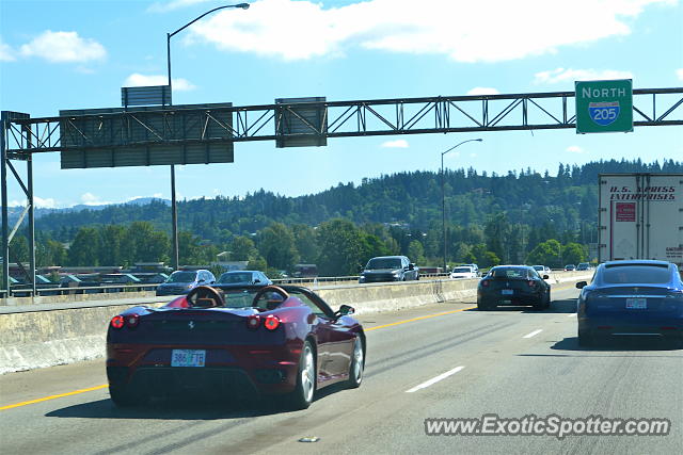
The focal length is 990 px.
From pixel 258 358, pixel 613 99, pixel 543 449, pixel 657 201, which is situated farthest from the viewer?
pixel 613 99

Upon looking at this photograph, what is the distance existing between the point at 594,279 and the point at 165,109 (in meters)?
27.1

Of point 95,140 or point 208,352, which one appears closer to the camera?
point 208,352

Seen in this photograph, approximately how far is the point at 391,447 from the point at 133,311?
10.9 ft

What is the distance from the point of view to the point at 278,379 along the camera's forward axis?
9.51 meters

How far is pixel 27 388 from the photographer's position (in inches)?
486

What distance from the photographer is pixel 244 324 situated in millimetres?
9586

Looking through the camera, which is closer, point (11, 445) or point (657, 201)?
point (11, 445)

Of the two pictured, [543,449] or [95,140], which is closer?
[543,449]

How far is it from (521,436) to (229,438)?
248cm

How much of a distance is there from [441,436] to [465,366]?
5947 millimetres

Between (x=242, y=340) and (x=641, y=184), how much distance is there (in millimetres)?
21952

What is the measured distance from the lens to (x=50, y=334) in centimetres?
1529

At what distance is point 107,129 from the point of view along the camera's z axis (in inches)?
1666

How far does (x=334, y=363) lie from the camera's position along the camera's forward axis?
11078mm

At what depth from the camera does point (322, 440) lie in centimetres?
823

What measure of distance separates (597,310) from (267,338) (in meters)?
8.96

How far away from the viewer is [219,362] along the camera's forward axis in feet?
31.1

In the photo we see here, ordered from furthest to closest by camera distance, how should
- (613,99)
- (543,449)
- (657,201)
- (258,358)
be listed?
(613,99), (657,201), (258,358), (543,449)

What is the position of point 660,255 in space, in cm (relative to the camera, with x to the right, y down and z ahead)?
(922, 80, 2870)

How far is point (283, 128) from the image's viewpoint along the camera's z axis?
40.5m

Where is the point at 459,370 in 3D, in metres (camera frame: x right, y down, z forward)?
(1.64, 1.98, 13.76)

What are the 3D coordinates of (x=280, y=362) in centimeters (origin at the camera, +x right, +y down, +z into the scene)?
(-59, 130, 952)
